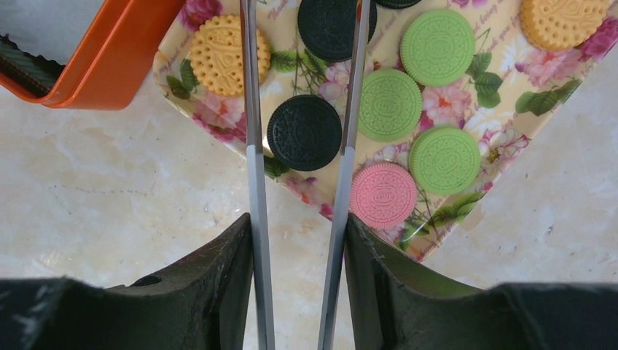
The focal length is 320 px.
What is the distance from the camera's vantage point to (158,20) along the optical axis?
0.172 m

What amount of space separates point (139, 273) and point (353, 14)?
0.226 meters

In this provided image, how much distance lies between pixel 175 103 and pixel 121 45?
0.133 ft

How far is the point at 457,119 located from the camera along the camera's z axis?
0.203 metres

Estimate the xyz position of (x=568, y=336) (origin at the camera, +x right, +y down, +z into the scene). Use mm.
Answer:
(26, 16, 31)

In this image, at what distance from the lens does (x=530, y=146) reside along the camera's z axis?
210 mm

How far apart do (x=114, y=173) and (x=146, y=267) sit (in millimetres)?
70

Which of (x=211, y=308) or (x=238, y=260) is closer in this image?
(x=211, y=308)

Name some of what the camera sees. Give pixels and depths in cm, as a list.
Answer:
- pink cookie (382, 195): 20.6 cm
- black cookie (304, 133): 19.2 cm
- orange cookie (218, 55): 18.7 cm

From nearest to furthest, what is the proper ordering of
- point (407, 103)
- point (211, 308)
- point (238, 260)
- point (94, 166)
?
1. point (211, 308)
2. point (238, 260)
3. point (407, 103)
4. point (94, 166)

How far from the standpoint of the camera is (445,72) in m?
0.189

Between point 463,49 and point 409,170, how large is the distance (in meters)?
0.080

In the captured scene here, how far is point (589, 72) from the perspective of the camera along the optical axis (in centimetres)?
18.5

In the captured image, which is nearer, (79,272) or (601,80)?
(601,80)

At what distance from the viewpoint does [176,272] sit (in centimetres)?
8.1

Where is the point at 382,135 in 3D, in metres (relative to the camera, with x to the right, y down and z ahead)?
(0.046, -0.026, 0.196)

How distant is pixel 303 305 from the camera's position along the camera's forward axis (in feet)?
0.758

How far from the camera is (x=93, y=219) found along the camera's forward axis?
0.724 feet
